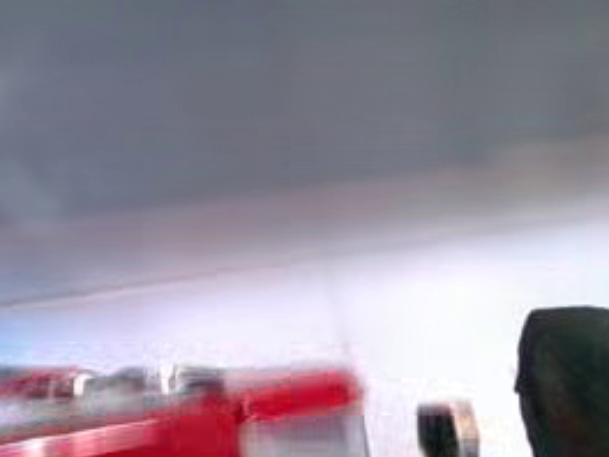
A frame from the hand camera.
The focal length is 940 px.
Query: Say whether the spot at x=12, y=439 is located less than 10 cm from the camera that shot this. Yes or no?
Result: No.
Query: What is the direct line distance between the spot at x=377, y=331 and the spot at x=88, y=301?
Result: About 192 mm.
